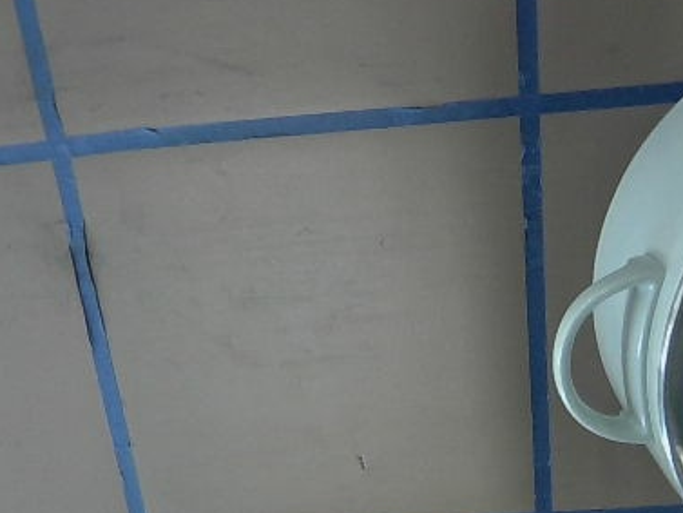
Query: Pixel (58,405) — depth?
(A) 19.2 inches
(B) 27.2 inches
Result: A
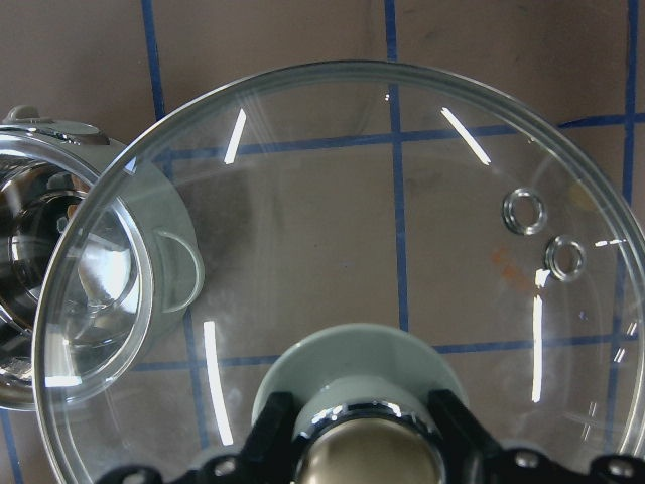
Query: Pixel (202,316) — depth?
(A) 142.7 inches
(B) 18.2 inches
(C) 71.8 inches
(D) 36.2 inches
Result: B
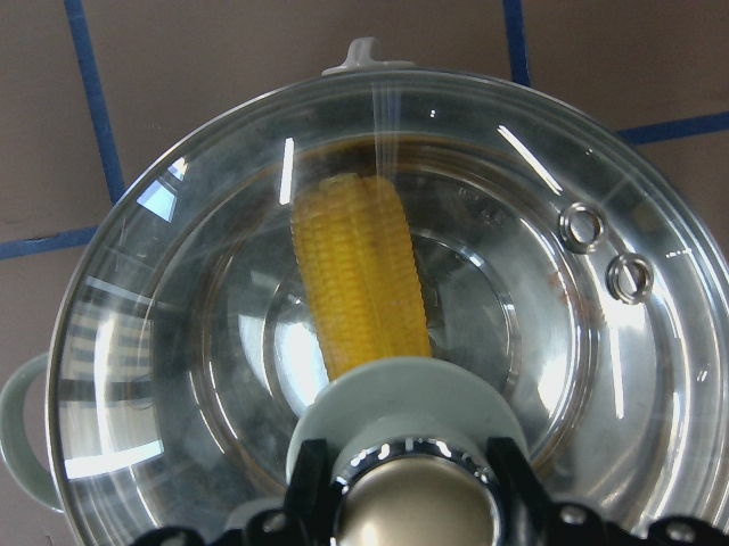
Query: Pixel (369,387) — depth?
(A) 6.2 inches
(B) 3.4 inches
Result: A
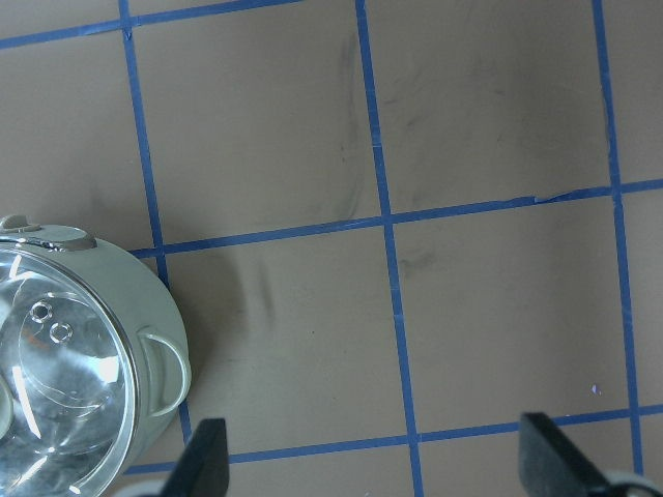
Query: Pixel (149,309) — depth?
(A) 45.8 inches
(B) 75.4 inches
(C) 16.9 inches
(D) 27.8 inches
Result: C
